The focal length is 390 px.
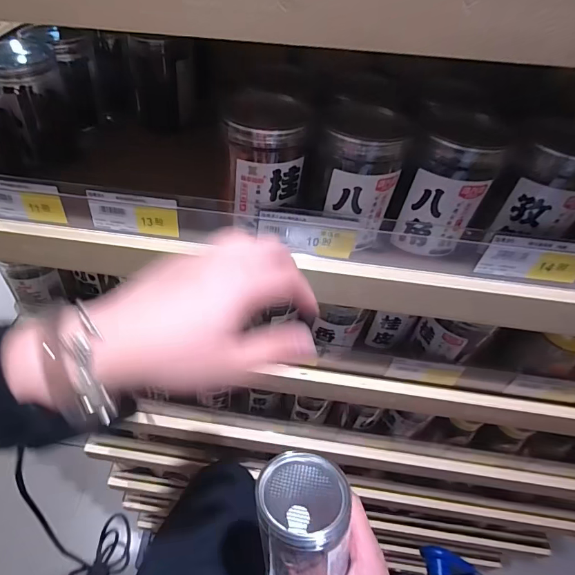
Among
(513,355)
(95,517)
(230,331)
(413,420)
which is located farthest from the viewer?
(95,517)

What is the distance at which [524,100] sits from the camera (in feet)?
1.471

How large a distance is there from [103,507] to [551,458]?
4.951 ft

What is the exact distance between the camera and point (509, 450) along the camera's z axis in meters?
0.607

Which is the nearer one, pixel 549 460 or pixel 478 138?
pixel 478 138

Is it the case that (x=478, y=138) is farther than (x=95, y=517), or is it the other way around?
(x=95, y=517)

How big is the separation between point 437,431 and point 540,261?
36.2 cm

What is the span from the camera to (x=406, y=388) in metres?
0.473

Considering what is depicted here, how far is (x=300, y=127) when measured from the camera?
0.295 m

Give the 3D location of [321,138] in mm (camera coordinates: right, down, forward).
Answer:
(22, -110, 296)

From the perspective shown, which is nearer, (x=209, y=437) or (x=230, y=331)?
(x=230, y=331)

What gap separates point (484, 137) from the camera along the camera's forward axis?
0.311 meters

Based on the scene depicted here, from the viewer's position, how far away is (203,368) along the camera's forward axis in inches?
7.79

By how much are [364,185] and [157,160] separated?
297mm

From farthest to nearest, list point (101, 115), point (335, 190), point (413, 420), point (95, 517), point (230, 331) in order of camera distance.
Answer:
point (95, 517)
point (413, 420)
point (101, 115)
point (335, 190)
point (230, 331)

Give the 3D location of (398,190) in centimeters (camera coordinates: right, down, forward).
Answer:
(8.3, -7.6, 32.4)

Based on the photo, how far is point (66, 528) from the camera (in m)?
1.329

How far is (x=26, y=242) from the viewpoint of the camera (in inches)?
12.49

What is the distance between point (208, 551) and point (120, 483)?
1.295ft

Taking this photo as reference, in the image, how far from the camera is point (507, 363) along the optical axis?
502 millimetres

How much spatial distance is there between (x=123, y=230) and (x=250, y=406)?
362mm

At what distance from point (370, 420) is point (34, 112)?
0.566 meters

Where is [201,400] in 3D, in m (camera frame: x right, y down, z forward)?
(-0.137, 0.174, 0.582)
